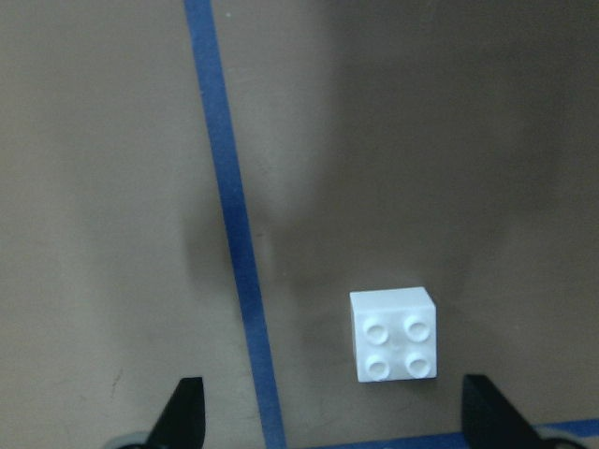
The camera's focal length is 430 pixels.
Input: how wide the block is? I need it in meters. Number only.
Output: 0.032
